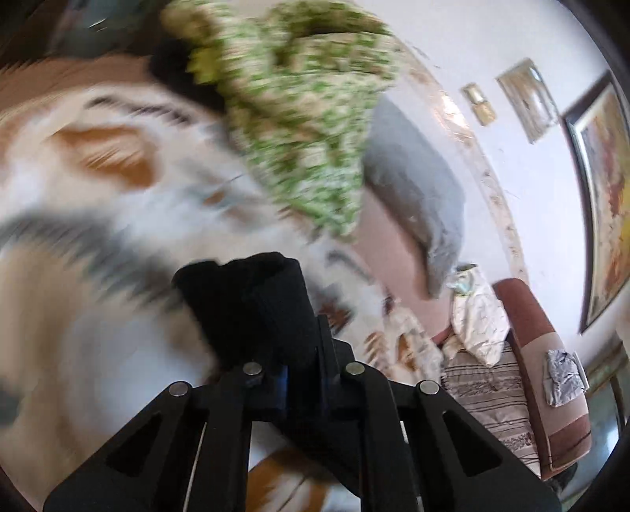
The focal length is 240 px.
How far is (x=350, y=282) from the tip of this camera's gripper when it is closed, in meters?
0.393

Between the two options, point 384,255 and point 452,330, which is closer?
point 384,255

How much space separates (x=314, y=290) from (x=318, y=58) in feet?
1.412

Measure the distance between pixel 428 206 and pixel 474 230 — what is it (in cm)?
51.5

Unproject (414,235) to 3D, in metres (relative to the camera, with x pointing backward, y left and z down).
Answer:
(-0.653, -0.323, -0.067)

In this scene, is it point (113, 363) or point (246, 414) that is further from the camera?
point (113, 363)

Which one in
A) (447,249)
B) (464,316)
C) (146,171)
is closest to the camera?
(146,171)

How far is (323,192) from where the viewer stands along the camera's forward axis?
475 mm

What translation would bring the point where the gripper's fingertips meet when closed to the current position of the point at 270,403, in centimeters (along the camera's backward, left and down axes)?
(6.2, 1.0, 1.2)

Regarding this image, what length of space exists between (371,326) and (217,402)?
46.1 cm

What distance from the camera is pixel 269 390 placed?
2.92 inches

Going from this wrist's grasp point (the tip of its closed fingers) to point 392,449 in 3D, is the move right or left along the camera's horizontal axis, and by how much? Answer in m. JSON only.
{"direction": "right", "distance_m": 0.023}

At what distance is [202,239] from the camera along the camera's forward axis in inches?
9.66

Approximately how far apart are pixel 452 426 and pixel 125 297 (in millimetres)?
210

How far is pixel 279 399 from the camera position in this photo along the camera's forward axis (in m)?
0.070

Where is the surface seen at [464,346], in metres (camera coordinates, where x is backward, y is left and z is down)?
(-0.761, -0.635, 0.347)

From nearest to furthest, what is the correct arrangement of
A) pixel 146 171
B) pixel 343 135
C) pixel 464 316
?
pixel 146 171, pixel 343 135, pixel 464 316

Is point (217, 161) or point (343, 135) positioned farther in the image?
point (343, 135)

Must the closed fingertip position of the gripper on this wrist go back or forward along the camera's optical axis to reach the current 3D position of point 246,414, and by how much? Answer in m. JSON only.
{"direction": "back", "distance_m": 0.068}

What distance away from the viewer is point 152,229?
20.2cm

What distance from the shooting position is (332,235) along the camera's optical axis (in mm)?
557

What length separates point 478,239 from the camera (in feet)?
2.908

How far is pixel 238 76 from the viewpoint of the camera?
0.311 m

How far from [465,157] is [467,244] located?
388 millimetres

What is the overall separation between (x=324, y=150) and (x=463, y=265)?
87.7 cm

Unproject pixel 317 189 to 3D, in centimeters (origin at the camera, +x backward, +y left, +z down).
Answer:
(-46.1, -2.8, -13.5)

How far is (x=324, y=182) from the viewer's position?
46.3 cm
